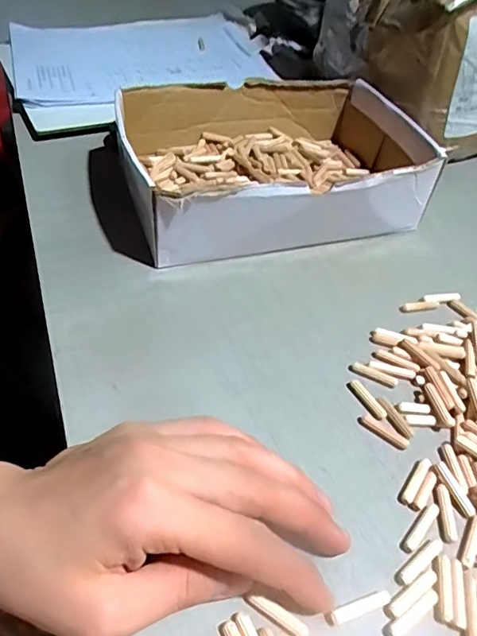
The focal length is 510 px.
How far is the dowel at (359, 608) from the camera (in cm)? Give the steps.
Edge pixels: (328, 620), (390, 595)
Physical span ≈ 3.0 cm
Span in the image = √((390 − 328)² + (620 − 595)²) = 67 px
Distance = focal length × physical span / span in the image = 510 × 3.0 / 67 = 22.8 cm
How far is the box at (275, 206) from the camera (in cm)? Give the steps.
Edge pixels: (131, 196), (444, 150)
Physical span ≈ 27.1 cm
Span in the image = √((444 − 131)² + (196 − 150)²) = 316 px
Distance = focal length × physical span / span in the image = 510 × 27.1 / 316 = 43.7 cm
